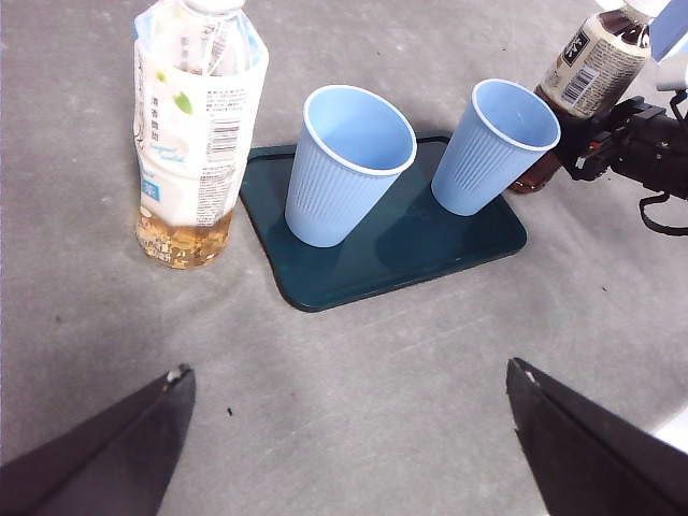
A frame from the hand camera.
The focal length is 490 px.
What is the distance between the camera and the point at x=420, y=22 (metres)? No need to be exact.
0.66 metres
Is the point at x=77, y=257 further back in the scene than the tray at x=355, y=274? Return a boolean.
False
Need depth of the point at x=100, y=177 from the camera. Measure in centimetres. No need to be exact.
37 centimetres
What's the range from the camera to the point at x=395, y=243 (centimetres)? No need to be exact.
43 centimetres
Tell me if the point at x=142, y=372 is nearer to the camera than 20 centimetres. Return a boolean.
False
